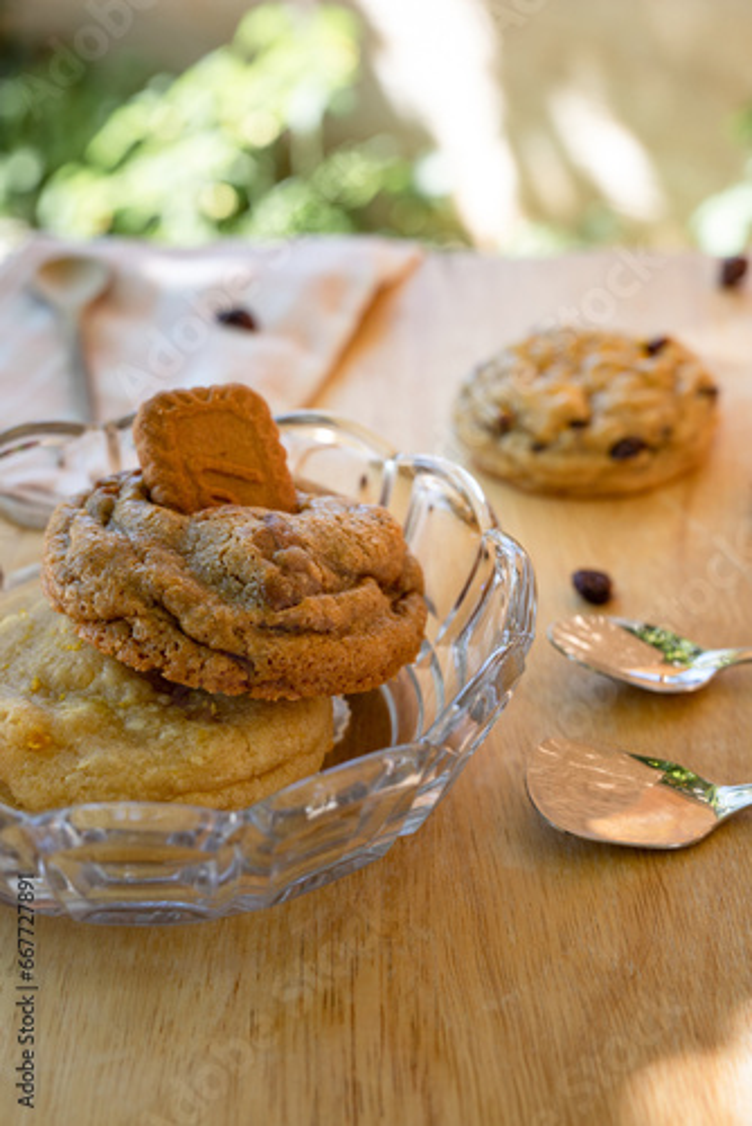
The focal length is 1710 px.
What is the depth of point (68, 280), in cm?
68.4
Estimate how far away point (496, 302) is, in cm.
70.6
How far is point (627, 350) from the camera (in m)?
0.618
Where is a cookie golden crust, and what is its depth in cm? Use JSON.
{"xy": [237, 591], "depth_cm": 43.2}
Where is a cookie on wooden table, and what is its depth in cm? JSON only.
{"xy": [588, 413], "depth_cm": 59.1}
